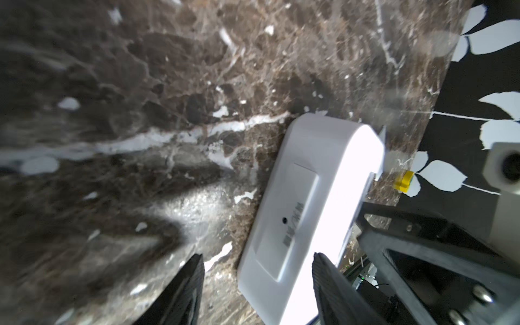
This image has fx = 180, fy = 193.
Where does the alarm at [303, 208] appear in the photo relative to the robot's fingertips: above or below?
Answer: In the photo, the alarm at [303, 208] is above the robot's fingertips.
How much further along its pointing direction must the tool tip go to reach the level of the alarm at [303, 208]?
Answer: Approximately 0.8 inches.
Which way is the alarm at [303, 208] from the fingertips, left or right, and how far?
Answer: My estimate is 1.1 inches right.
